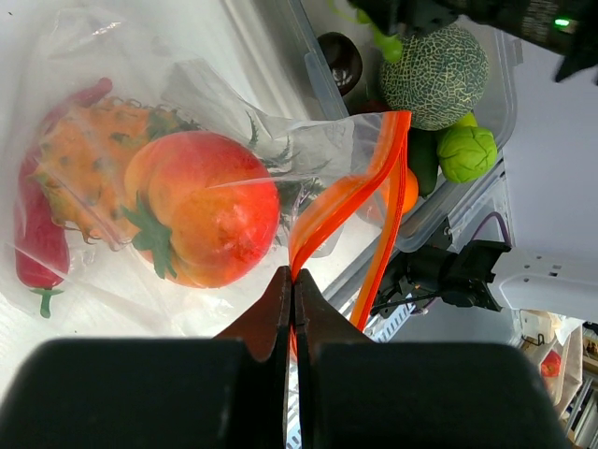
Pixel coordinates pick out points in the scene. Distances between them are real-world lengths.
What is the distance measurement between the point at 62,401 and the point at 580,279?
466 mm

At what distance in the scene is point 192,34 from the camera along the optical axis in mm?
322

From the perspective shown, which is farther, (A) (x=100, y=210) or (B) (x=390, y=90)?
(B) (x=390, y=90)

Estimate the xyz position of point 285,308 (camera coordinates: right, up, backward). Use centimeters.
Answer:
(-0.4, -2.2, -10.0)

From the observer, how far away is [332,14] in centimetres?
40.9

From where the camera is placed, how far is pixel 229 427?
0.032m

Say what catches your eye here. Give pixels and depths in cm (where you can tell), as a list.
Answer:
- yellow-orange pineapple [84, 173]: 27.9 cm
- red-orange fruit [210, 206]
- red-orange zipper [322, 220]: 14.4 cm
- red chilli [33, 248]: 27.5 cm

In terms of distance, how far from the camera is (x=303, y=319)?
0.299 feet

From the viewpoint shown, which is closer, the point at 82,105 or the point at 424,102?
the point at 82,105

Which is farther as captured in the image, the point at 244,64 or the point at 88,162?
the point at 244,64

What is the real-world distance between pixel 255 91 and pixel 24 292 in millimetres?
268

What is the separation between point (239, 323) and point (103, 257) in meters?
0.270

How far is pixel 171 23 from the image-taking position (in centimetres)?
31.0

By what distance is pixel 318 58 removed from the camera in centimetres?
31.5

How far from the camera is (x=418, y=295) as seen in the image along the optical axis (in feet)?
1.898

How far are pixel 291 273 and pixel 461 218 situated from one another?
23.33 inches

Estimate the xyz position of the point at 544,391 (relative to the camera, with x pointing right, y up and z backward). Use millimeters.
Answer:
(21, -14, -32)

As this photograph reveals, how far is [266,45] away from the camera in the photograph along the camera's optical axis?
0.367 meters
